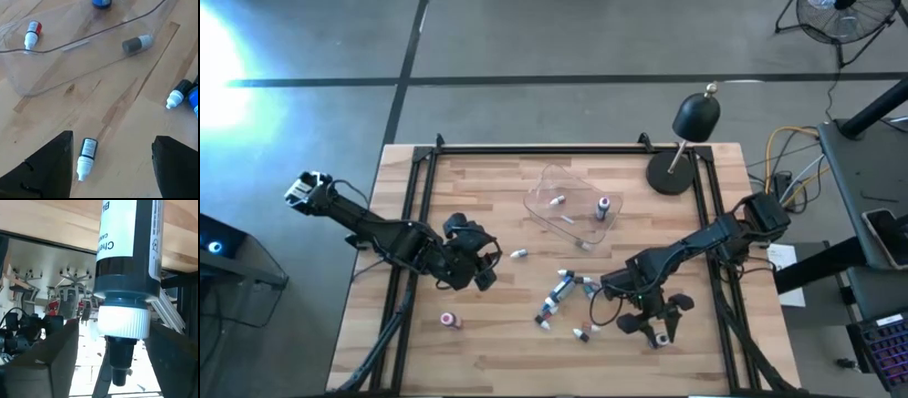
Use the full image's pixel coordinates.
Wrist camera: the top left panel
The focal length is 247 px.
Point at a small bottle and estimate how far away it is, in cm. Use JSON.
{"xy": [85, 156], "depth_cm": 27.9}
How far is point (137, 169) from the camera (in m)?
0.290
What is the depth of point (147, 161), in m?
0.295
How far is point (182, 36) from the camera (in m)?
0.393
